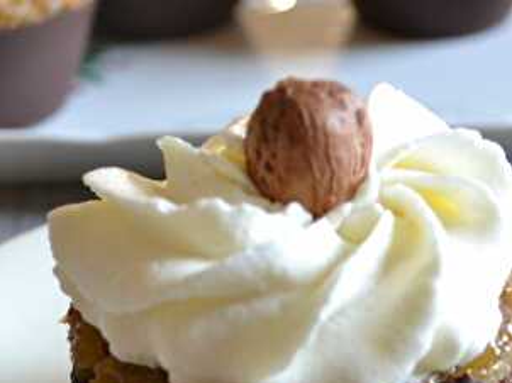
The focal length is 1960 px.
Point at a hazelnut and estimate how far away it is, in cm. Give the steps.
Position in the image: (309, 144)
Edge pixels: (304, 205), (316, 80)
Size in pixels = sqrt((316 - 304)^2 + (205 - 80)^2) = 126 px
Physical size: about 1.6 cm
Depth = focal length * physical size / size in pixels = 1960 * 1.6 / 126 = 24.9 cm
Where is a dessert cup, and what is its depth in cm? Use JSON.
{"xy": [300, 326], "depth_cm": 23.9}
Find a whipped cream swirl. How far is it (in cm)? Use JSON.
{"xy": [300, 268], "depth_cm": 24.1}
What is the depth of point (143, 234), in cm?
25.1
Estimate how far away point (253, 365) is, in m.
0.24
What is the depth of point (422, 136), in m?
0.27
